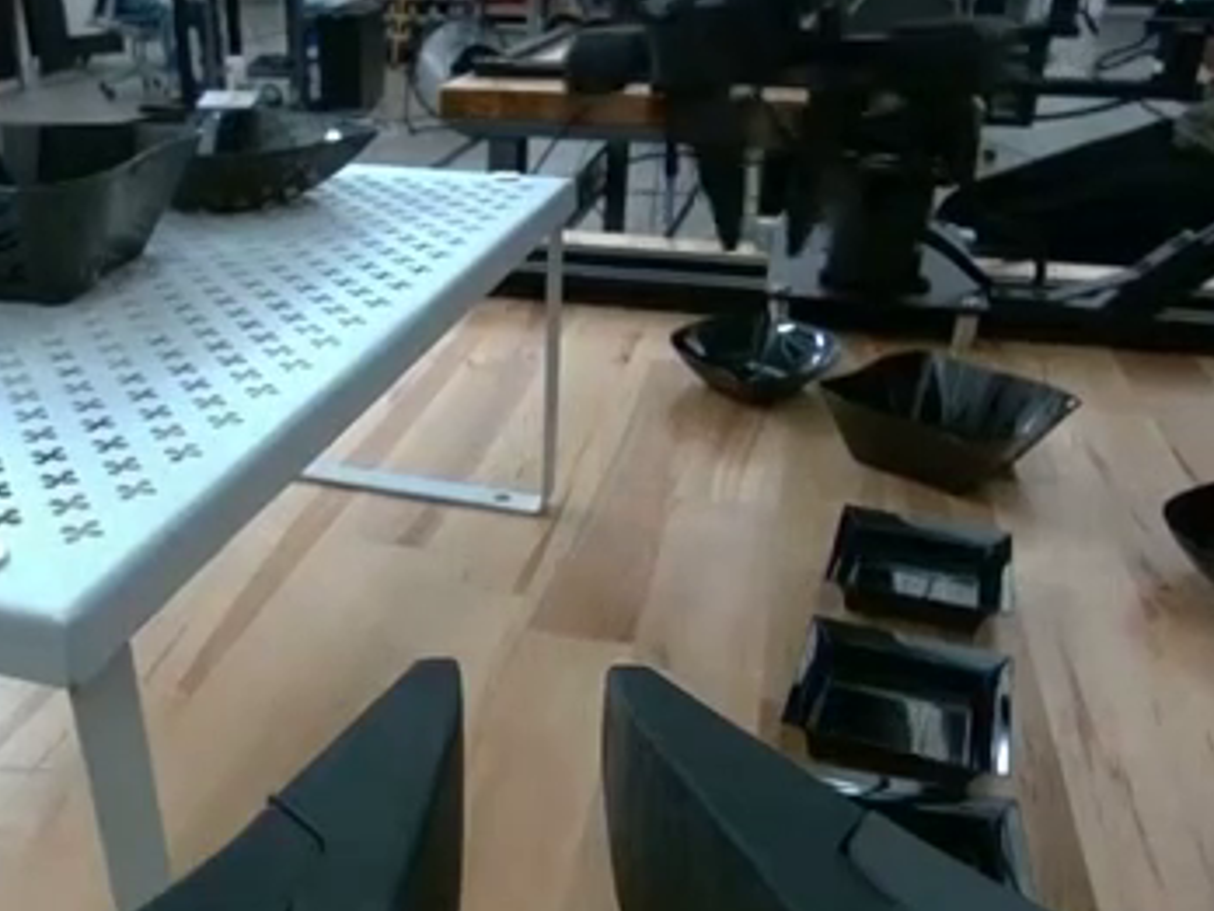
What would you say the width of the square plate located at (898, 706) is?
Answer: approx. 6.3 cm
